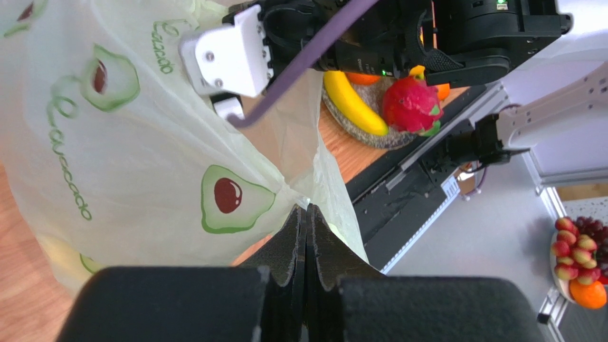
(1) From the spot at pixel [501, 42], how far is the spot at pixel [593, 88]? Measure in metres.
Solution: I get 0.280 m.
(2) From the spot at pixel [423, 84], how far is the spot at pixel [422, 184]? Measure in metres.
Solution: I get 0.196 m.
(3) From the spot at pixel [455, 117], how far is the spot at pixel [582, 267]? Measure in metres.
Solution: I get 0.497 m.
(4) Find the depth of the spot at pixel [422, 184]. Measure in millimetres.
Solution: I'd say 594 mm.
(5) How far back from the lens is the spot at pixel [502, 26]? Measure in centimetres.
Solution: Around 19.0 cm.
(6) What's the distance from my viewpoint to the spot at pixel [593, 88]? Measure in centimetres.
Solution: That's 36.8 cm.
